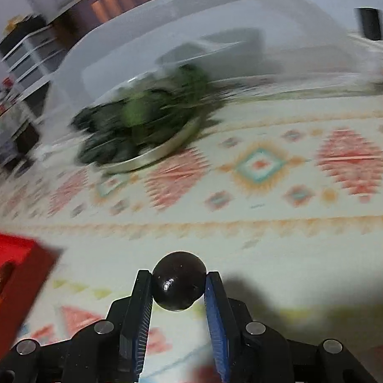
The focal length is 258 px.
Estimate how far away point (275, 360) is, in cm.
6.2
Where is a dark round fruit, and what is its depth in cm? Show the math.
Location: (178, 278)
Opposite edges: (179, 251), (179, 311)
Span in the image = 311 - 251 = 60 px
Real span: about 2.9 cm
Depth = focal length * real span / span in the image = 258 * 2.9 / 60 = 12.5 cm
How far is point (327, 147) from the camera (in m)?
0.214
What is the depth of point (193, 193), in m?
0.246
